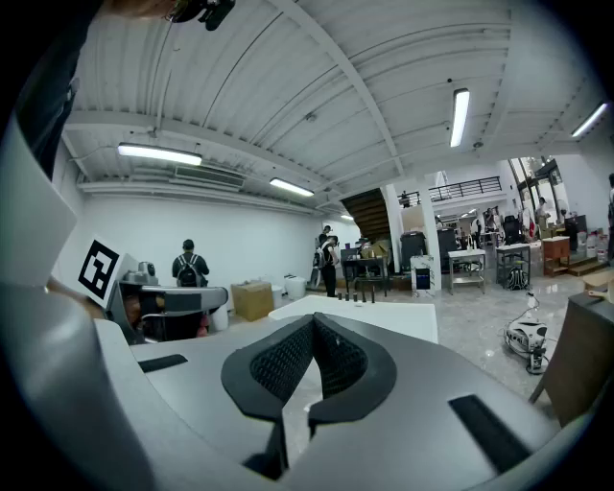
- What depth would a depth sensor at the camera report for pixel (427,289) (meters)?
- 2.35 meters
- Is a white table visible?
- yes
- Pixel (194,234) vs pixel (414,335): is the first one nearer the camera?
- no
